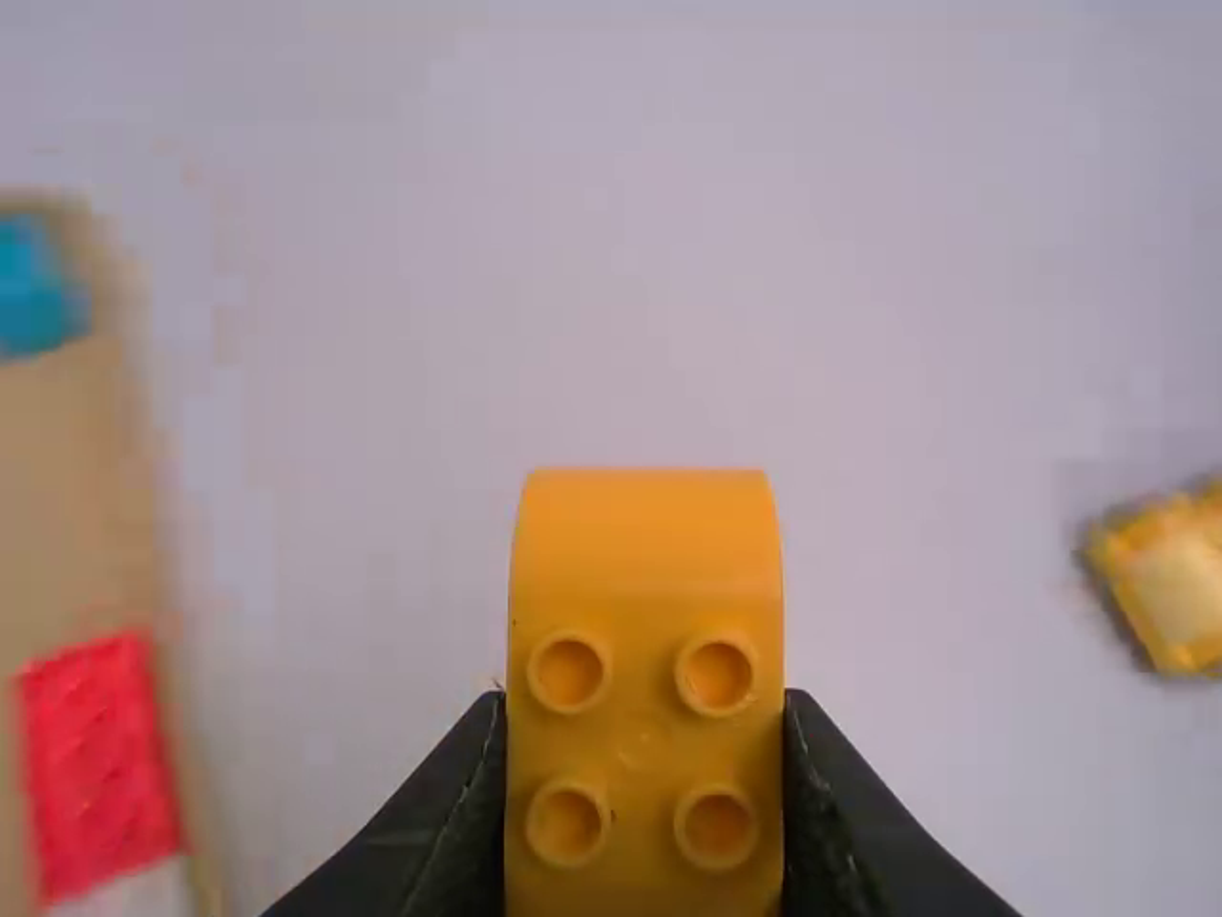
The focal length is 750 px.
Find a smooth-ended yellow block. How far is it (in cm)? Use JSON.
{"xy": [646, 679], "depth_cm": 8.3}
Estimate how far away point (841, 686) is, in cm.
25.3
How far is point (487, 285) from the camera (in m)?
0.30
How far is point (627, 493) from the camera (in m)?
0.10
